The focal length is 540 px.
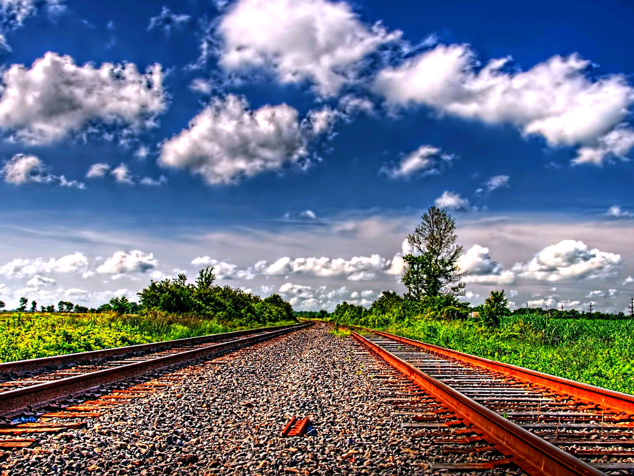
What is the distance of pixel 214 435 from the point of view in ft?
16.0

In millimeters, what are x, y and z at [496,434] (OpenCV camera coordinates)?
(1469, 1607, 4339)

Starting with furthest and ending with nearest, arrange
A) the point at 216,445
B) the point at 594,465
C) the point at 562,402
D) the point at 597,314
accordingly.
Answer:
1. the point at 597,314
2. the point at 562,402
3. the point at 216,445
4. the point at 594,465

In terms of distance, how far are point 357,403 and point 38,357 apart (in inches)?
342

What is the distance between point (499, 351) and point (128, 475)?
39.1ft

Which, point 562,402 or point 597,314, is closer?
point 562,402

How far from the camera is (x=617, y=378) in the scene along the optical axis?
8.16m

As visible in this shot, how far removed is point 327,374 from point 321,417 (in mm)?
3669

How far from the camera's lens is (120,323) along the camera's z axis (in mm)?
20755

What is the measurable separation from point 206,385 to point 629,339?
44.3 feet

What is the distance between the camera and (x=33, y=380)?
844 centimetres

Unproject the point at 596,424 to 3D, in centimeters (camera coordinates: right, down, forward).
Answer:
(259, 173, 486)

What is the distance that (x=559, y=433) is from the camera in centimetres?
460

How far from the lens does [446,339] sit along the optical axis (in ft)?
63.5

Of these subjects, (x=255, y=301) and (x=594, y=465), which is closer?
(x=594, y=465)

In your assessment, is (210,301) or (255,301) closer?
(210,301)

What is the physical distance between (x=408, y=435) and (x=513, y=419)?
1.33m

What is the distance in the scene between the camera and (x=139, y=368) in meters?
9.20

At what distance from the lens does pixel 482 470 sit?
3646mm

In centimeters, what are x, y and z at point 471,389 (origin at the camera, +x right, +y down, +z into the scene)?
(212, 209, 731)

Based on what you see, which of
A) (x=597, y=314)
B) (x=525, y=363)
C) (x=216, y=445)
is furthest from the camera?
(x=597, y=314)

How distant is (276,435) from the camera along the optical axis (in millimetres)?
4783

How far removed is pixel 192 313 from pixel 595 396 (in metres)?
30.1
